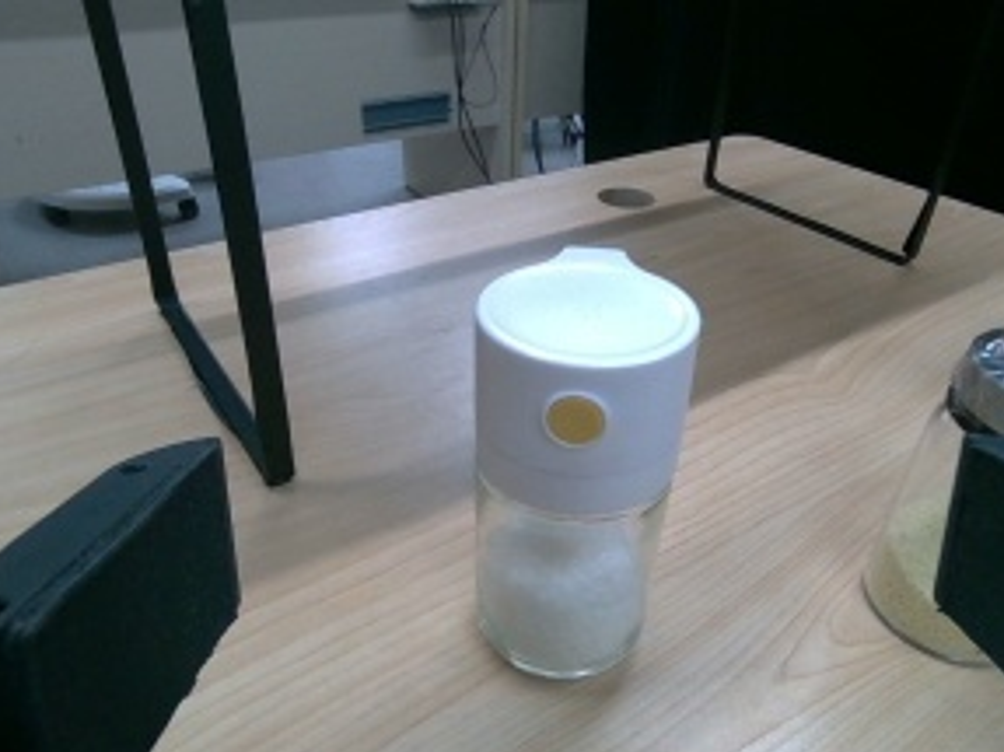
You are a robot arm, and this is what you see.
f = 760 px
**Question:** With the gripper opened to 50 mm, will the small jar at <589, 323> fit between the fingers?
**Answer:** no

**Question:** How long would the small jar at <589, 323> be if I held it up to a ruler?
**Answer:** 160 mm

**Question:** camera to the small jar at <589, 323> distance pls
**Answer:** 227 mm

